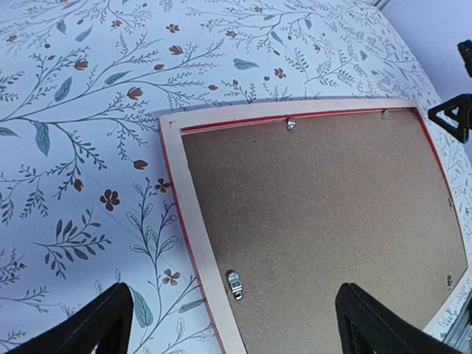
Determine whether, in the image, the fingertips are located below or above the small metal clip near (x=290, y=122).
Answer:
below
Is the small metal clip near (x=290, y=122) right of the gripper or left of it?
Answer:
right
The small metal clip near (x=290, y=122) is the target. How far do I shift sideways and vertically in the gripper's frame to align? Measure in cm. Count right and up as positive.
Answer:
[6, 3]
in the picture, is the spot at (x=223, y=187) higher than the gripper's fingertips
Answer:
yes
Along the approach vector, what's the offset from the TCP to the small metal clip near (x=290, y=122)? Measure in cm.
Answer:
18
